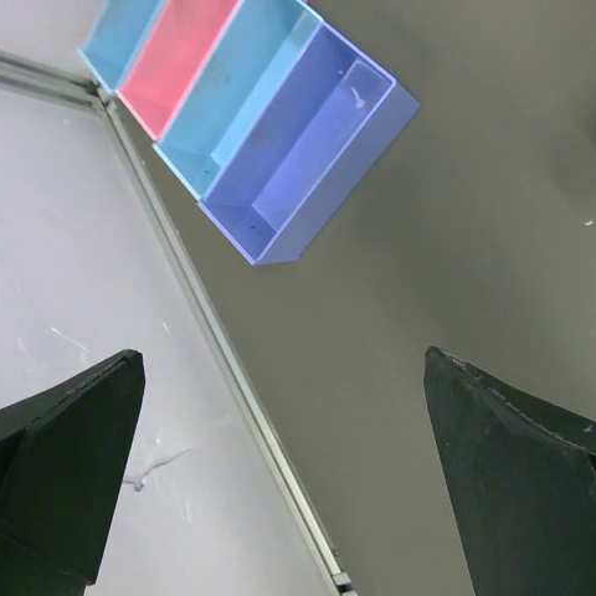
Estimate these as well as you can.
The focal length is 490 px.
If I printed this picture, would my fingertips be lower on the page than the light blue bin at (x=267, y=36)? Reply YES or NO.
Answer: YES.
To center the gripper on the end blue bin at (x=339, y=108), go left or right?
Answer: right
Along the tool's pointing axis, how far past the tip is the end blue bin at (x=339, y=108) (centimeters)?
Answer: 30.4
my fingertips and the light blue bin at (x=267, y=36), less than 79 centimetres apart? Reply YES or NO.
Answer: YES.
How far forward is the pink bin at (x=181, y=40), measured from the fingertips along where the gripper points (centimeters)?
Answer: 39.6
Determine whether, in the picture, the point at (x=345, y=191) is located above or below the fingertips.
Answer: Above.
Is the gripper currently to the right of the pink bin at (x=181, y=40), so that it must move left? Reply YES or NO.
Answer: YES.
